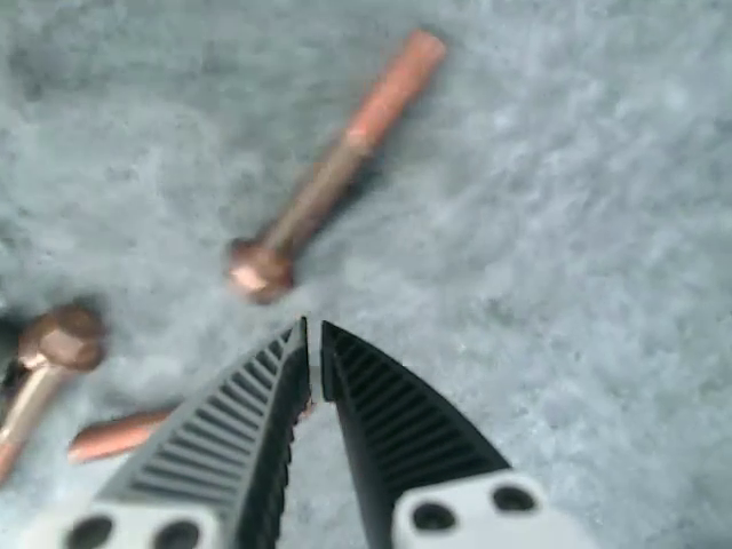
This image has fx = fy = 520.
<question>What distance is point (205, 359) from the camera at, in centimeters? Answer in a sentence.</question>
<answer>The depth of point (205, 359) is 15.1 cm.</answer>
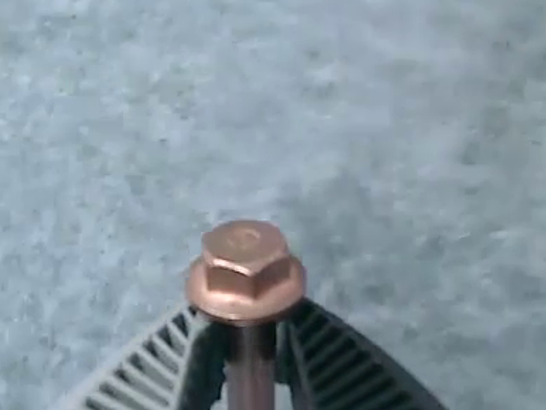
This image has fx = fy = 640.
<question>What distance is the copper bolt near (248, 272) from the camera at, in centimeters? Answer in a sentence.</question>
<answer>The depth of the copper bolt near (248, 272) is 10.9 cm.</answer>
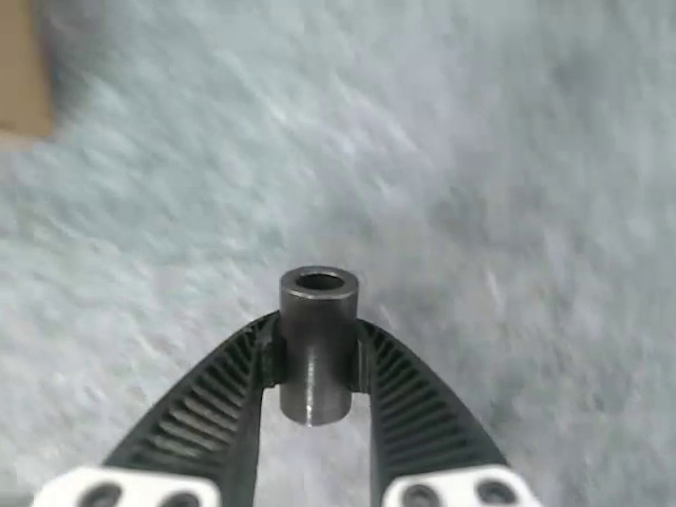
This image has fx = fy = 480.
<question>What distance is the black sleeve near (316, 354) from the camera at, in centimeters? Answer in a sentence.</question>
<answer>The depth of the black sleeve near (316, 354) is 11.3 cm.</answer>
